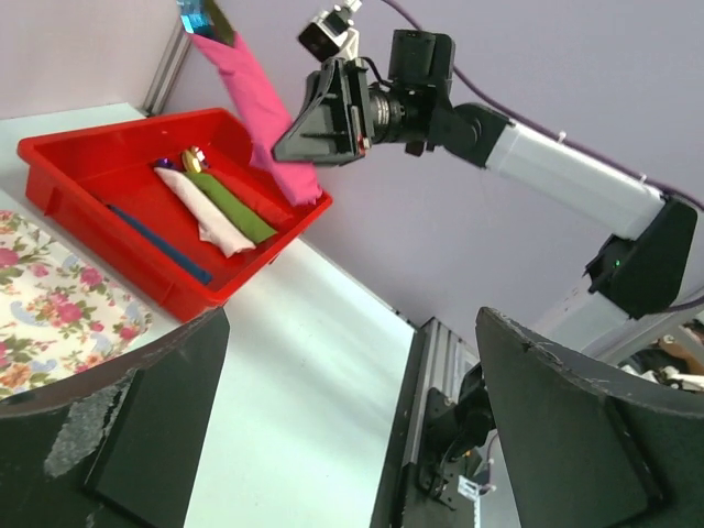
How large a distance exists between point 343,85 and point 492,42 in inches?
15.59

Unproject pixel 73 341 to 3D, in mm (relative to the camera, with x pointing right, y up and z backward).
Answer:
(-292, -77, -439)

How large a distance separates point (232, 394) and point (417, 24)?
60.6cm

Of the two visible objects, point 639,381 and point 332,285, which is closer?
point 639,381

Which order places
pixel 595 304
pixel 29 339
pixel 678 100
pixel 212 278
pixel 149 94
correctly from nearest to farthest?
pixel 29 339 → pixel 595 304 → pixel 212 278 → pixel 678 100 → pixel 149 94

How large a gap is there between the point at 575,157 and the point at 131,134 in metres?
0.597

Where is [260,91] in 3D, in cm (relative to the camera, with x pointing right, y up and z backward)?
(-9.3, 17.1, -41.8)

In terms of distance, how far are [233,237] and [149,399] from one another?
1.990ft

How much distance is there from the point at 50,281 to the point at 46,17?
0.353 m

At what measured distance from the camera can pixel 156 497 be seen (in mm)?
97

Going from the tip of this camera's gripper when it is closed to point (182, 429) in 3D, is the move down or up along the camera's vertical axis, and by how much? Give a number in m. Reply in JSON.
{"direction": "down", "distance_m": 0.024}

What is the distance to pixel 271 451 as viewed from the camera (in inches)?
19.39

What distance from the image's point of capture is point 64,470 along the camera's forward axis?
67 mm

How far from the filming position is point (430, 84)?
18.73 inches

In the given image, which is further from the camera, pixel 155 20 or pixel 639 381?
pixel 155 20

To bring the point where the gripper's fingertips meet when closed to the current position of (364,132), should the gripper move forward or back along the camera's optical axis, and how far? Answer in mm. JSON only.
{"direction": "forward", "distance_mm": 297}

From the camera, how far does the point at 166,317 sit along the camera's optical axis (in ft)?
1.736

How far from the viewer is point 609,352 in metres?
0.863

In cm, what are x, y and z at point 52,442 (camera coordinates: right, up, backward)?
(-4.6, -2.6, -6.4)

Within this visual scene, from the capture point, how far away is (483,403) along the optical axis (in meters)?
0.585

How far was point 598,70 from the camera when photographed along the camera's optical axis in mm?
681

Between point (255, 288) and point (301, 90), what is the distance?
0.396 metres

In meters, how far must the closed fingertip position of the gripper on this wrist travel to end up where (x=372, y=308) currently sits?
0.681

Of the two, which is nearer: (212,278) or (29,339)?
(29,339)

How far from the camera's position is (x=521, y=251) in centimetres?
83.9

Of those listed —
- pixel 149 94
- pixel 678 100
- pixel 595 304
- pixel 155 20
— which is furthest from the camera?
pixel 149 94

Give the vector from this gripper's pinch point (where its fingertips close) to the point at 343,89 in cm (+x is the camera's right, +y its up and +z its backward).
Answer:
(-1.1, 20.0, -29.0)
